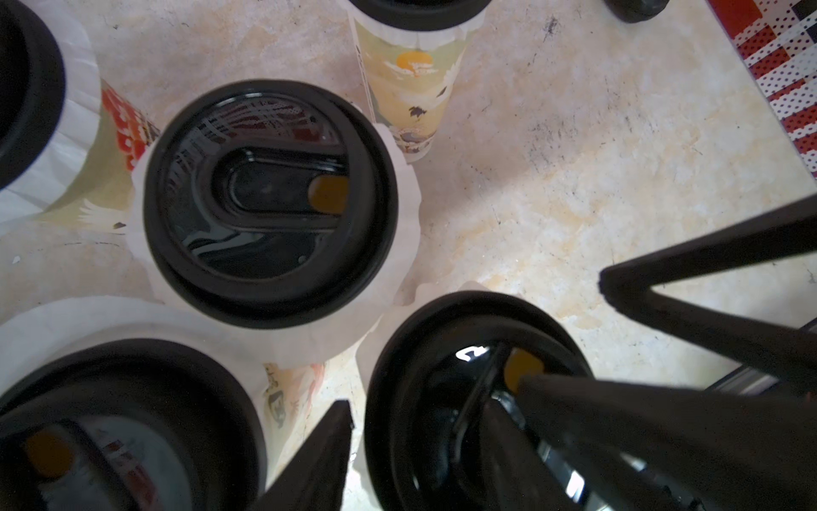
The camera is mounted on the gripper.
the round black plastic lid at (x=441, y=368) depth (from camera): 9.1 centimetres
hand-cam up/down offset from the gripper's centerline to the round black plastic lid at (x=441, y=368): 1.6 centimetres up
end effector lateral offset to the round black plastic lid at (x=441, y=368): 0.9 centimetres to the right
